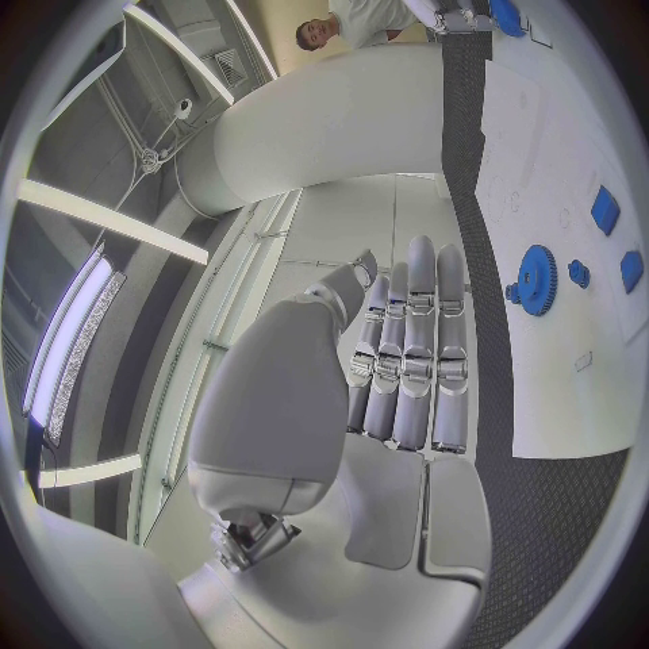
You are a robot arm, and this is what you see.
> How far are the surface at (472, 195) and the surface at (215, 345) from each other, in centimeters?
They're about 175.4 cm apart.
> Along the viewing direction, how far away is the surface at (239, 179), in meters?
The camera is 1.274 m from the surface at (239, 179).
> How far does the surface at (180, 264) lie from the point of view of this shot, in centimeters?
Maybe 140.6 cm.
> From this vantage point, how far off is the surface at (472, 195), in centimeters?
Looks like 27.4 cm.
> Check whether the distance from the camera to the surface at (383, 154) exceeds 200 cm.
no
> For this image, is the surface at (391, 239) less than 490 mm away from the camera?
no
